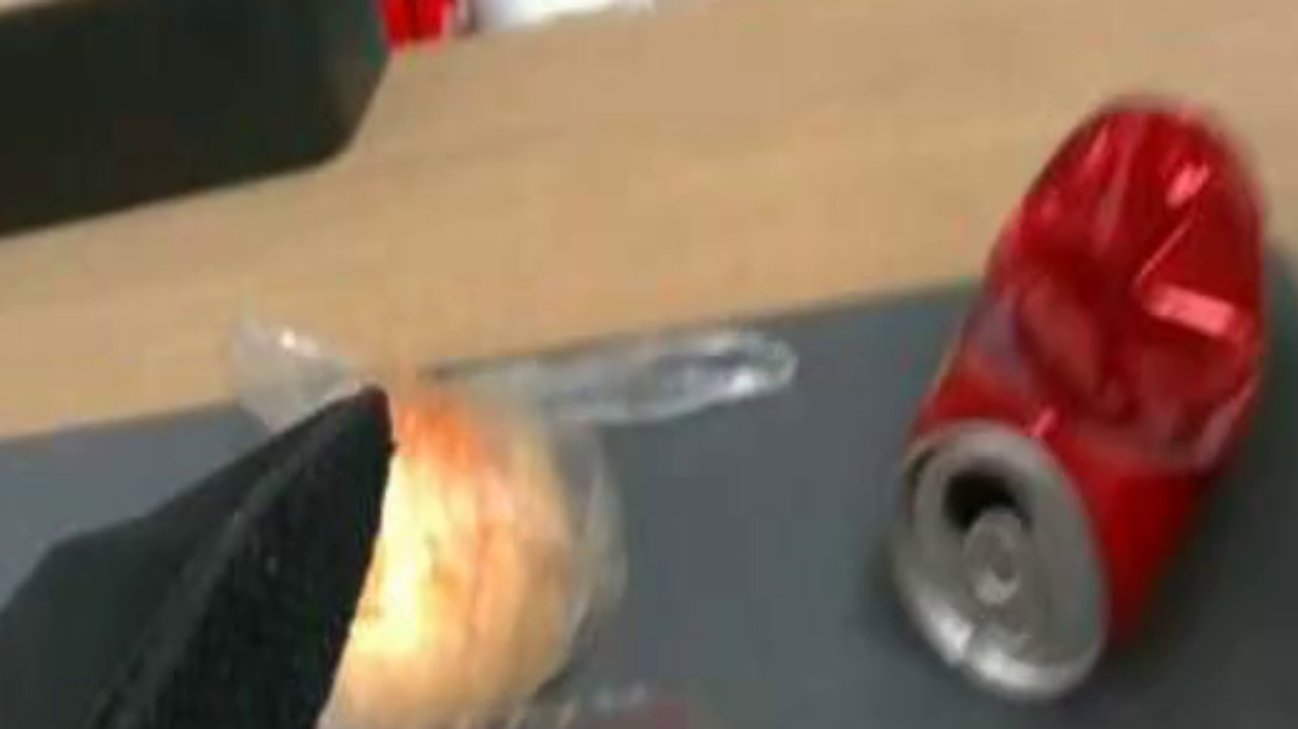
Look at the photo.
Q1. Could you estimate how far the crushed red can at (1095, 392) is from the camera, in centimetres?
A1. roughly 29.2 centimetres

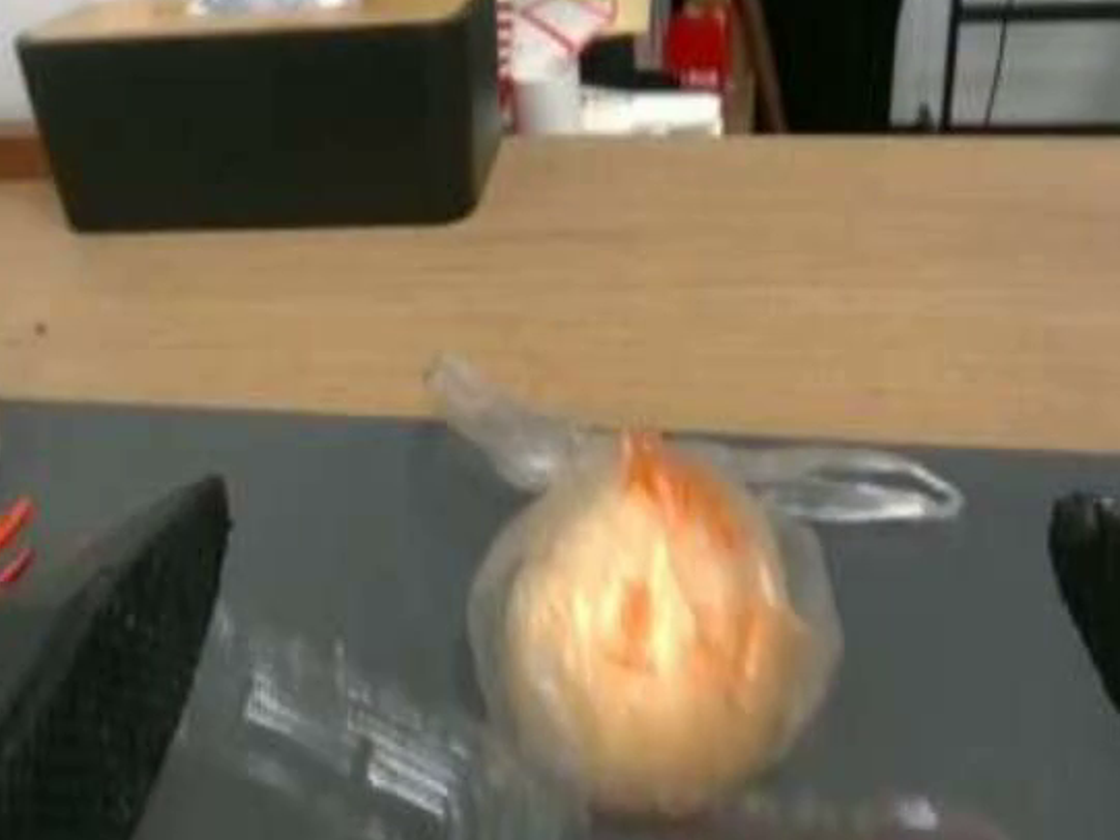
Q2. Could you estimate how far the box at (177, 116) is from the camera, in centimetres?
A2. roughly 50.3 centimetres

